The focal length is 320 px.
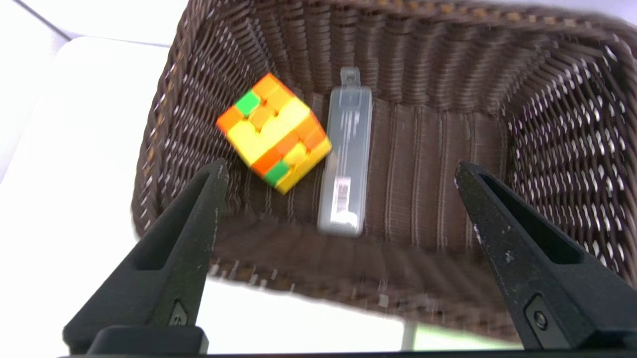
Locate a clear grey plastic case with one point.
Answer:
(346, 154)

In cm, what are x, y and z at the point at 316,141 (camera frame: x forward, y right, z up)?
(25.0, -0.1, 3.1)

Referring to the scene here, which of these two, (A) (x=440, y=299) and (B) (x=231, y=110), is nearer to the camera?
(A) (x=440, y=299)

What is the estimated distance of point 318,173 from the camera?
0.952ft

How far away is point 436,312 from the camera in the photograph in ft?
0.576

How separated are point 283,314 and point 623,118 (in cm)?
27.5

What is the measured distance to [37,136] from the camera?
34.5cm

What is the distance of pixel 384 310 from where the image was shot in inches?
7.01

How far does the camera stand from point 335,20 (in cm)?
23.6

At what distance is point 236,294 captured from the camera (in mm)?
284

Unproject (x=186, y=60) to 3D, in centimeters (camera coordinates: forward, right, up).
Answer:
(22.3, -9.2, 8.4)

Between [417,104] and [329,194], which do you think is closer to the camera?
[329,194]

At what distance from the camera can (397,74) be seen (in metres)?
0.272

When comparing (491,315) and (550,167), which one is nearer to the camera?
(491,315)

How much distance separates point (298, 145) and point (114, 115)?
0.757 feet

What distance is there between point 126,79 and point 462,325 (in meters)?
0.390

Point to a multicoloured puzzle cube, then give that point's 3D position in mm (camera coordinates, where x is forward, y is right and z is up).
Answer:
(274,132), at (228, -31, 35)

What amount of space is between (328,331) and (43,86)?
1.330 feet

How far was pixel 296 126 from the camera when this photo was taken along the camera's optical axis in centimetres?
22.7
